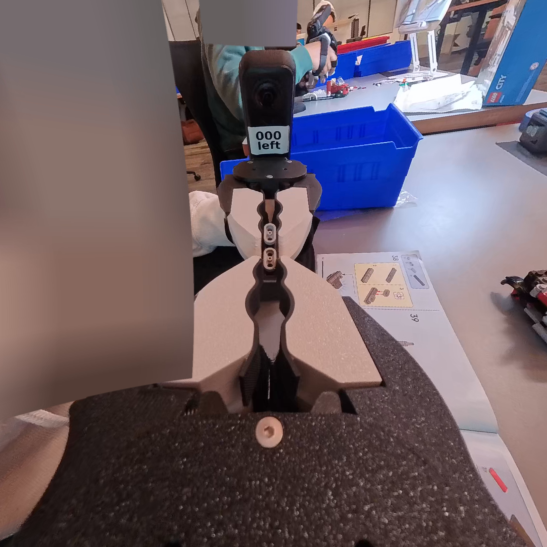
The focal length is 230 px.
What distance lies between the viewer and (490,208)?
1.092 ft

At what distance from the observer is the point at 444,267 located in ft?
0.887

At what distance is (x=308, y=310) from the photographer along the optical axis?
0.089m

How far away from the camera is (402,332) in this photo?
0.221 m

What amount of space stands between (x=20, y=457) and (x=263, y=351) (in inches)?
8.02

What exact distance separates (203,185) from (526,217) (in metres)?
2.556

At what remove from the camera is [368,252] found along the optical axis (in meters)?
0.308

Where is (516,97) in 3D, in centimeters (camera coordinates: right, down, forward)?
(54.0, -39.1, 51.1)

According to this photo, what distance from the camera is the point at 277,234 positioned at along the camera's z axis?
0.510 ft

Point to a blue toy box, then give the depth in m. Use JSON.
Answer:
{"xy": [515, 59], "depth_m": 0.477}

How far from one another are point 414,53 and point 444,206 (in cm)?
108.7

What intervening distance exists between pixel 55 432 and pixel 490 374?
1.179ft

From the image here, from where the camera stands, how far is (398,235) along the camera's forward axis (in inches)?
12.75

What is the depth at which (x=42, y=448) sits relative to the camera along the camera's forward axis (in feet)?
0.609

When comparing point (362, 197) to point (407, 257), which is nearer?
point (407, 257)

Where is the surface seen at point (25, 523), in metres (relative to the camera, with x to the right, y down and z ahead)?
(-0.045, 0.045, 0.041)

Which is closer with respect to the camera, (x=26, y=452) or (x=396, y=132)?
(x=26, y=452)

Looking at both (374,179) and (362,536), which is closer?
(362,536)
